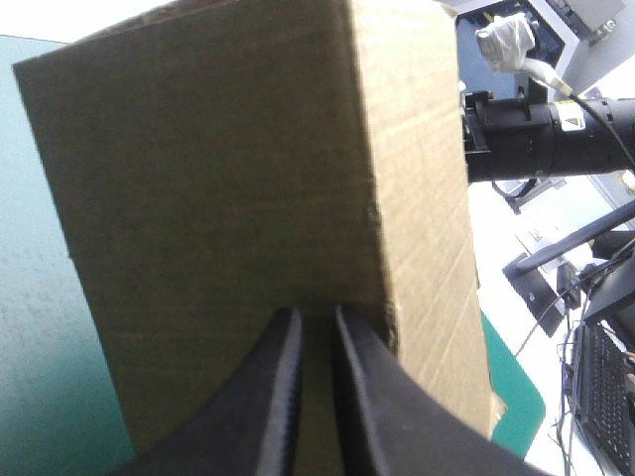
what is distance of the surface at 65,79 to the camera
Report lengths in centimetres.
13.1cm.
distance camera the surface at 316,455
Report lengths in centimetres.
Roughly 13.2cm from the viewpoint.
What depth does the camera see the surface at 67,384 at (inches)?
I'd estimate 14.9in.
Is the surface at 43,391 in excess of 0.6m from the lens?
no
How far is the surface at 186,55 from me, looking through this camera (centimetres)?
It's roughly 11.5cm from the lens.
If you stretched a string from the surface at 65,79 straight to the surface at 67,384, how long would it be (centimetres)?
Close to 32.3cm.
